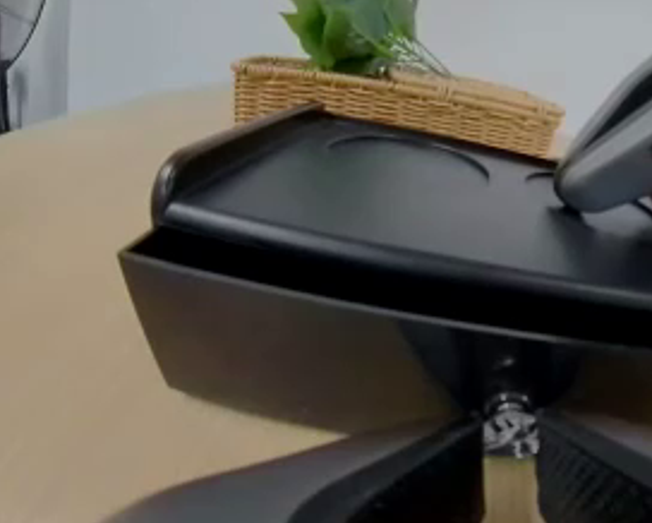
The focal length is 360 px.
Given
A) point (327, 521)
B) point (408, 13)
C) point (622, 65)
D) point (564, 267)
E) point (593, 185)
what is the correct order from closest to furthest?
point (327, 521) → point (564, 267) → point (593, 185) → point (408, 13) → point (622, 65)

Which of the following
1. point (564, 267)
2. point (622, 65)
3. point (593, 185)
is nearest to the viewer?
point (564, 267)

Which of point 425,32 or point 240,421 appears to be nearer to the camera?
point 240,421

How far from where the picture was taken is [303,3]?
0.866 ft

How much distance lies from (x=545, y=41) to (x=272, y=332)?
2.824 feet

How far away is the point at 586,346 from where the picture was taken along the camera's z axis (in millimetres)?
82

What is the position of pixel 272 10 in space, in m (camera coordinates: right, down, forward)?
(-0.191, -0.644, 0.900)

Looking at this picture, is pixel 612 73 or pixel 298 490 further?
pixel 612 73

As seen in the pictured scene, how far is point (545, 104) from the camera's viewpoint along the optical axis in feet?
0.956

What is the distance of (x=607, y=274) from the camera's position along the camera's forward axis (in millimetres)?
90

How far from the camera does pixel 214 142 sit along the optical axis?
13.7cm

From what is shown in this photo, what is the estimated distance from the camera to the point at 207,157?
0.434ft

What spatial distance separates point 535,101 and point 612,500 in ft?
1.145

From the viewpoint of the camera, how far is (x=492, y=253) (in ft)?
0.334

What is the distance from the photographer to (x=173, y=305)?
0.447 feet

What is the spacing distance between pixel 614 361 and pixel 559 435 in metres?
0.033

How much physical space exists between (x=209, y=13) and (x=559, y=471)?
1257 mm

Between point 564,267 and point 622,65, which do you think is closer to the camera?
point 564,267

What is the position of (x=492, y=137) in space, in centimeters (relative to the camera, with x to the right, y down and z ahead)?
(14.4, -11.6, 29.5)

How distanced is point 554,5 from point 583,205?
0.789 metres

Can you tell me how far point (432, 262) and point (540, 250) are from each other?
3.9 centimetres

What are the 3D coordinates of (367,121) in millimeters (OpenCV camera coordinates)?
(22, -86, 217)

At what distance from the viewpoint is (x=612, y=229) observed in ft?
0.393
